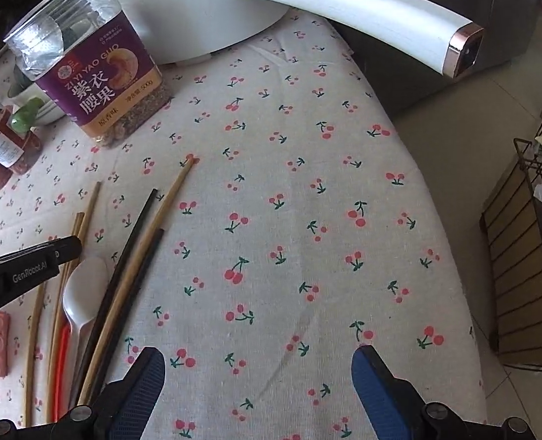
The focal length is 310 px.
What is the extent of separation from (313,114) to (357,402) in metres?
0.210

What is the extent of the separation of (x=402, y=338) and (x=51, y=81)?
30.9 cm

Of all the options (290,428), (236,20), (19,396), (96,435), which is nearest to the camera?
(96,435)

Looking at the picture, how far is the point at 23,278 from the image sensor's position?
4.39 inches

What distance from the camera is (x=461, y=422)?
0.191 ft

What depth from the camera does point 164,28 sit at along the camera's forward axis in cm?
24.5

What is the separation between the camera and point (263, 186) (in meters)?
0.216

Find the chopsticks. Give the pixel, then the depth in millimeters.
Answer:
[134, 267], 202 millimeters

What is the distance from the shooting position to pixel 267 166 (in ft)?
0.733

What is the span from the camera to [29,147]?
0.947 feet

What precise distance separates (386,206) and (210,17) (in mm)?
239

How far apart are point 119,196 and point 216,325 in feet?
0.478

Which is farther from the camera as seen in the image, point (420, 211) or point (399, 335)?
point (420, 211)

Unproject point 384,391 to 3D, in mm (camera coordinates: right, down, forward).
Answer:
(35, 51, 78)

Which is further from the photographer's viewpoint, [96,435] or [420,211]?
[420,211]

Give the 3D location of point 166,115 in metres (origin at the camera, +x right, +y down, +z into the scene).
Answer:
(-0.099, -0.104, 0.274)

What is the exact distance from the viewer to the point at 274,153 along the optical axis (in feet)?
0.747

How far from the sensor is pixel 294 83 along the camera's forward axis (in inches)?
10.23
